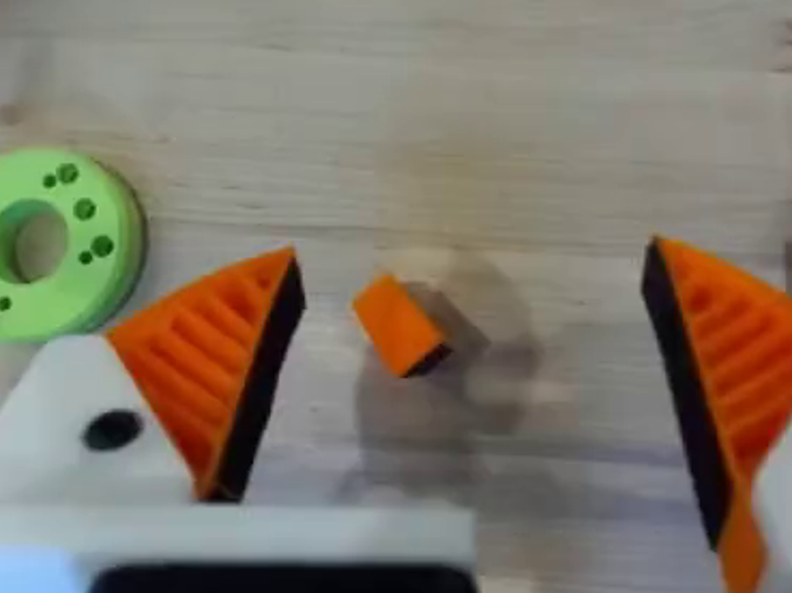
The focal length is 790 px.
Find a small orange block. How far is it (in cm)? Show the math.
Pixel: (402, 329)
Opposite edges: (376, 348), (420, 310)
Size in pixels = sqrt((420 - 376)^2 + (348 - 310)^2) = 58 px
Real size: about 2.1 cm
Depth = focal length * real size / size in pixels = 790 * 2.1 / 58 = 28.6 cm
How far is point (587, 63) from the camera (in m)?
0.38
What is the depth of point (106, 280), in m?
0.34
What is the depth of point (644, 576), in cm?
33.0
